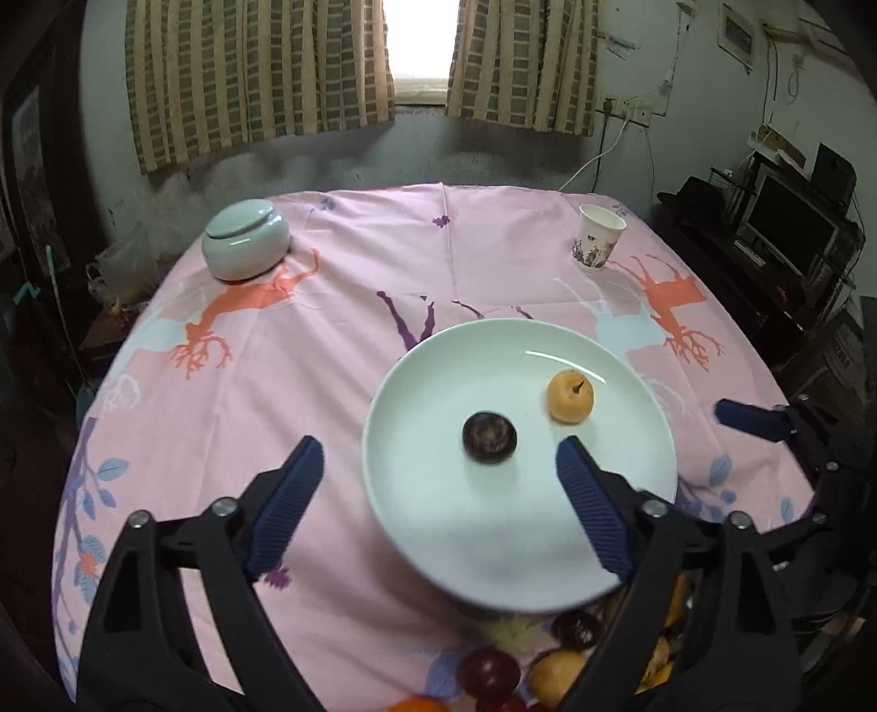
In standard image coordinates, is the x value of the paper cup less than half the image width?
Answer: No
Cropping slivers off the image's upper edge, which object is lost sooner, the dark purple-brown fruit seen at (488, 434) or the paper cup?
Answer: The paper cup
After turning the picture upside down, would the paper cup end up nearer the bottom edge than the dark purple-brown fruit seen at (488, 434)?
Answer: Yes
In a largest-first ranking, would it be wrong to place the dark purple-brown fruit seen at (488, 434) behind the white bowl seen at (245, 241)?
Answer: No
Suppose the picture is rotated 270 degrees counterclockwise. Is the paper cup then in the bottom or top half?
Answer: Bottom
